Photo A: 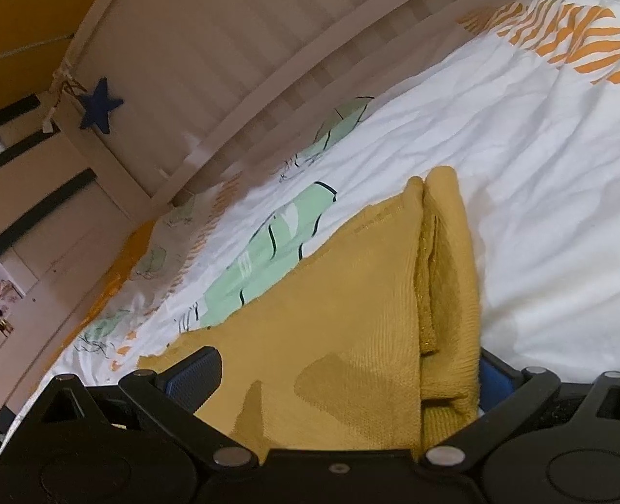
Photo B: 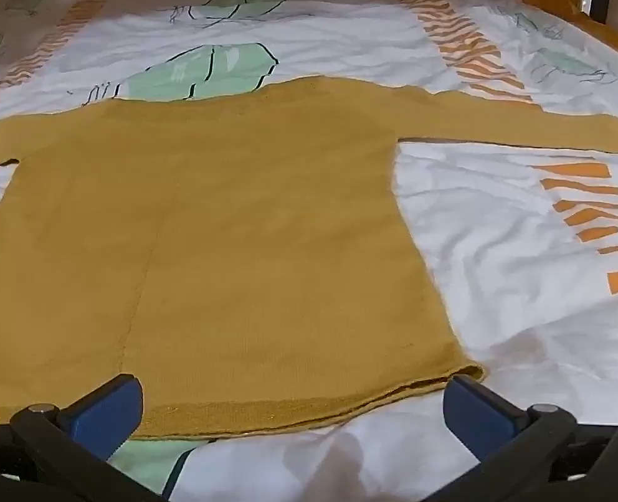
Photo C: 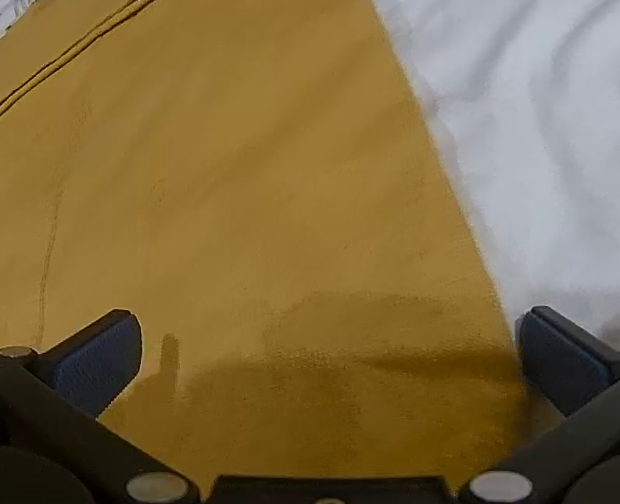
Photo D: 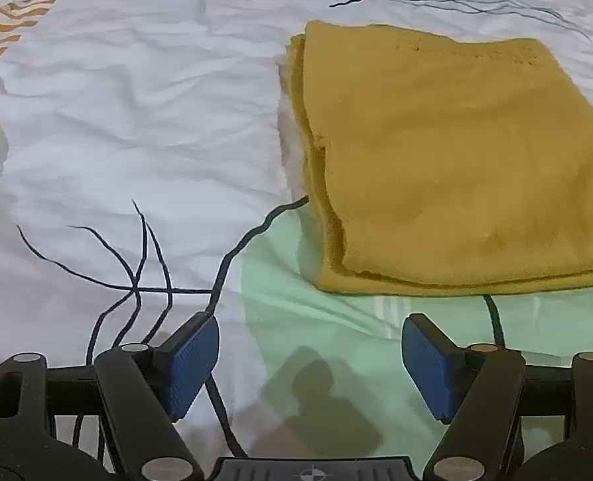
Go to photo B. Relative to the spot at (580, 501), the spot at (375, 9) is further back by 33.4 in.
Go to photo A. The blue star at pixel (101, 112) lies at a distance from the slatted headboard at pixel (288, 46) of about 32.7 in.
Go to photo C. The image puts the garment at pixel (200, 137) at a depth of 8.9 in.
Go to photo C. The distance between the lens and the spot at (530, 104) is 6.2 in.
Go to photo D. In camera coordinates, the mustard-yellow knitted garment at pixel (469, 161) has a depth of 11.2 in.
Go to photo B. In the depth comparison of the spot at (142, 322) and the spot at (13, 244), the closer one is the spot at (142, 322).
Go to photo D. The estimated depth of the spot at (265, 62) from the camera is 14.2 in.
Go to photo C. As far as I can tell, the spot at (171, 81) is 10.3 in from the camera.
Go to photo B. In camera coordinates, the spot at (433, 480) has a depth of 6.8 in.
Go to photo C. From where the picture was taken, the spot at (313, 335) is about 6.3 in away.
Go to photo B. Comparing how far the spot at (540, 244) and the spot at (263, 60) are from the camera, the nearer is the spot at (540, 244).
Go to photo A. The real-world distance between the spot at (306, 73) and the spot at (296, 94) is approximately 3.0 in.
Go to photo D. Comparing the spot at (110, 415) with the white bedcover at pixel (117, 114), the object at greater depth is the white bedcover at pixel (117, 114).
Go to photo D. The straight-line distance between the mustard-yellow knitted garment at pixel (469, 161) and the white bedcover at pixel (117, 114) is 9.3 in.
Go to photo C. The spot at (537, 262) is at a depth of 5.5 in.
